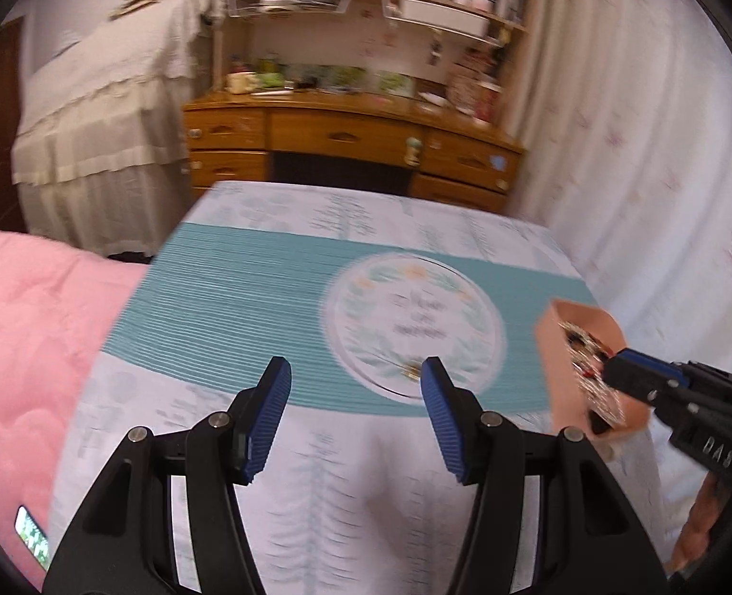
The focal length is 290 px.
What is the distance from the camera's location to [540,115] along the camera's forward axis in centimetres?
71.8

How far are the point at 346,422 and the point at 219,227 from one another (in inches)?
12.58

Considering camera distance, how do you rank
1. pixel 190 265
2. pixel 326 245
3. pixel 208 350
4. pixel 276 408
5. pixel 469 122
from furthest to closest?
pixel 469 122, pixel 326 245, pixel 190 265, pixel 208 350, pixel 276 408

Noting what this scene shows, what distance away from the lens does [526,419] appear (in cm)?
24.5

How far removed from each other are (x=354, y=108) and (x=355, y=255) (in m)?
0.645

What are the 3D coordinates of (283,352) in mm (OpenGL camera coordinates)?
(-78, -53, -266)

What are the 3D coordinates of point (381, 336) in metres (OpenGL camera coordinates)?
(0.016, -0.039, -0.295)

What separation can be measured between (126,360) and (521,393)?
41.0 cm

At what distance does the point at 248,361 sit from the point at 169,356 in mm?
85

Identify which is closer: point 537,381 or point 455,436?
point 455,436

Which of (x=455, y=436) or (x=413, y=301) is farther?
(x=413, y=301)

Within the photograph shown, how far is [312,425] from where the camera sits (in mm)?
223

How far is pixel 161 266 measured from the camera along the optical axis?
312 mm

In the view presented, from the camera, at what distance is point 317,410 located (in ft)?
0.765

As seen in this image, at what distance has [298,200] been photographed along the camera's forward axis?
0.451 metres

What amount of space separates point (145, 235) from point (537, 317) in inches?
56.19

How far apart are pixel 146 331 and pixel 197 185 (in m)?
0.966

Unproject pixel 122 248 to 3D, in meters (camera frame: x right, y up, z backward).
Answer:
(-1.210, 0.225, -1.075)

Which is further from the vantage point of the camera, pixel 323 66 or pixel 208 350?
pixel 323 66

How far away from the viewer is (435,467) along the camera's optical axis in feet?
0.687

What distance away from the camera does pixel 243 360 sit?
0.830 ft

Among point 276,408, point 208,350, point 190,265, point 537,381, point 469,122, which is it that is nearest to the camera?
point 276,408

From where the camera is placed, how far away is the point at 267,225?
39.6cm
